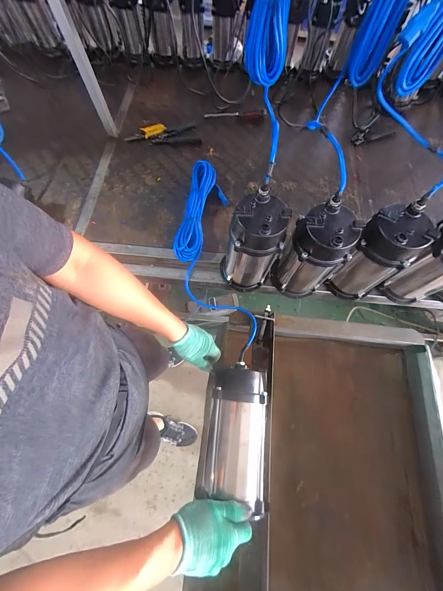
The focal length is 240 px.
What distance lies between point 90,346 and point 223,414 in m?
0.282

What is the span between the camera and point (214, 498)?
40.7 centimetres

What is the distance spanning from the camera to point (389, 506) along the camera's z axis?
595mm

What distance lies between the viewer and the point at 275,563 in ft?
1.747

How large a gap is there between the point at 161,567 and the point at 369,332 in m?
0.644

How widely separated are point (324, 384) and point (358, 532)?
1.127ft

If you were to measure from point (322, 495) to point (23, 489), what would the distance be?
72.5 cm

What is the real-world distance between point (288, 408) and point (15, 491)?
27.91 inches

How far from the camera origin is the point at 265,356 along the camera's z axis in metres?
0.621

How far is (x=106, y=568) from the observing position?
0.989 ft

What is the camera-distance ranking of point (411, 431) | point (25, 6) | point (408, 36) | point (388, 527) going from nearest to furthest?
point (408, 36) < point (388, 527) < point (411, 431) < point (25, 6)

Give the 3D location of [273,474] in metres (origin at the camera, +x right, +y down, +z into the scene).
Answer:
(0.148, 0.508, 0.670)

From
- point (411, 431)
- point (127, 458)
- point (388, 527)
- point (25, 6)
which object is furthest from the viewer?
point (25, 6)

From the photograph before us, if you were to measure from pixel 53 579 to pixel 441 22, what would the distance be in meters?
0.954

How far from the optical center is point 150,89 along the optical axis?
96.1cm

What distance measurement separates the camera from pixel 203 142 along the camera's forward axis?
2.870ft

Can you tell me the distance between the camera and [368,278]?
2.081 ft

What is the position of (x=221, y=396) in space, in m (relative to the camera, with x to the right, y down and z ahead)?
(0.000, 0.207, 0.485)

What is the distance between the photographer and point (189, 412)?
4.106 feet

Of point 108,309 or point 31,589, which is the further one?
point 108,309

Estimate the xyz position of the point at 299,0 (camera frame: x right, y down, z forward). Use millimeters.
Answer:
(202, -771, 617)

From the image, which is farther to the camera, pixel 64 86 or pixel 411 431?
pixel 64 86

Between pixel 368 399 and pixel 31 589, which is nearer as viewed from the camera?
pixel 31 589
